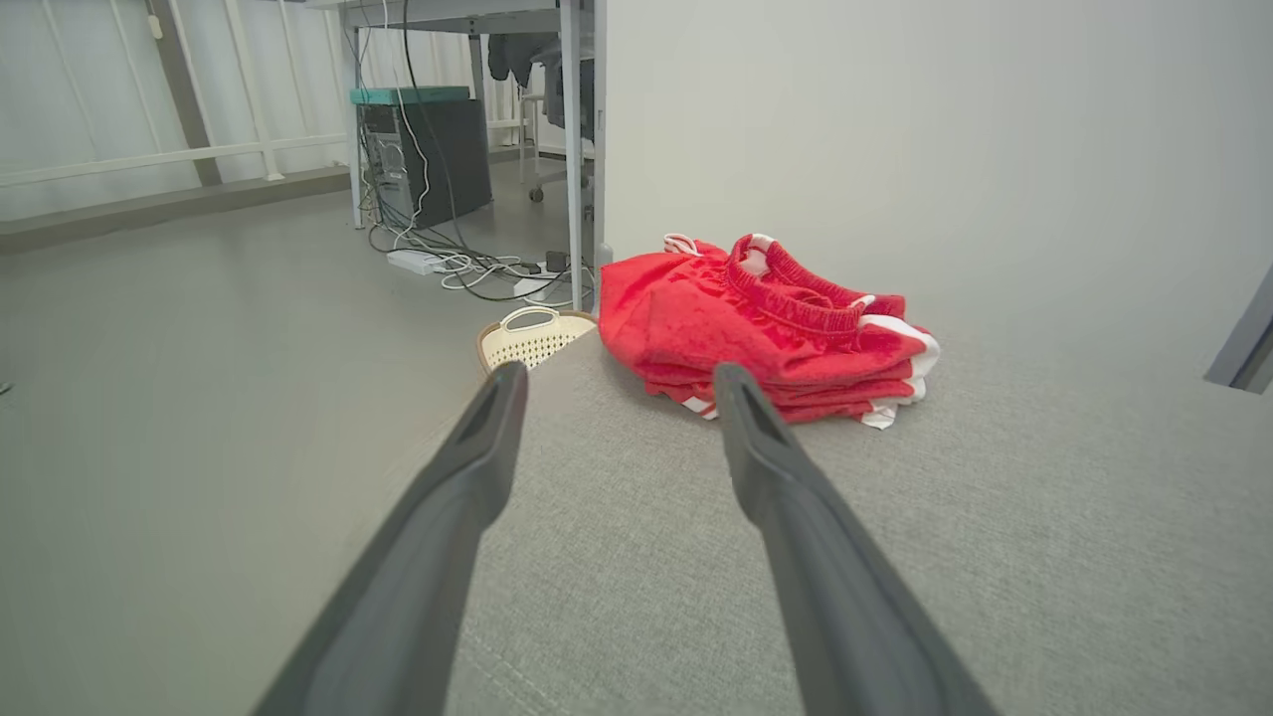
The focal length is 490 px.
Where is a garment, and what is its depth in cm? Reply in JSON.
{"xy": [767, 334], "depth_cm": 30.8}
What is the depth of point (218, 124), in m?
1.886
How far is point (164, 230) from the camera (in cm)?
185.7
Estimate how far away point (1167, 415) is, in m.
0.327
